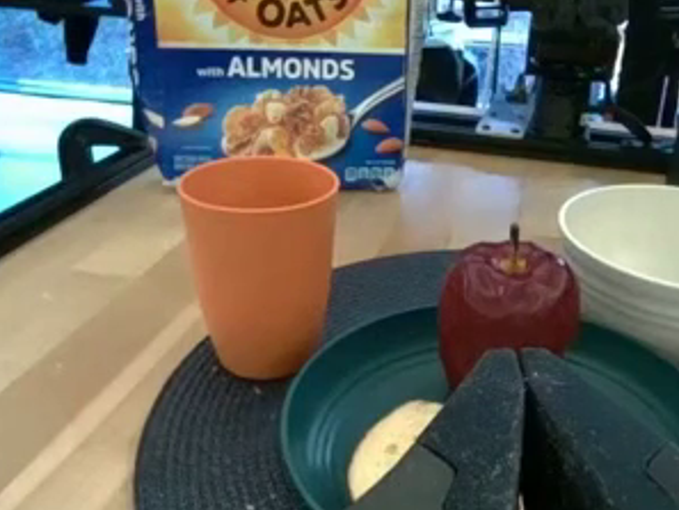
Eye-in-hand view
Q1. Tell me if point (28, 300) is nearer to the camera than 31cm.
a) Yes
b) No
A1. b

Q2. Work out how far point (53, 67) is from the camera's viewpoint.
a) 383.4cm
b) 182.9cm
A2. a

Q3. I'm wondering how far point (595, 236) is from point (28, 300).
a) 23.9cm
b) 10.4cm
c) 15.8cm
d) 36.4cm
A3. d

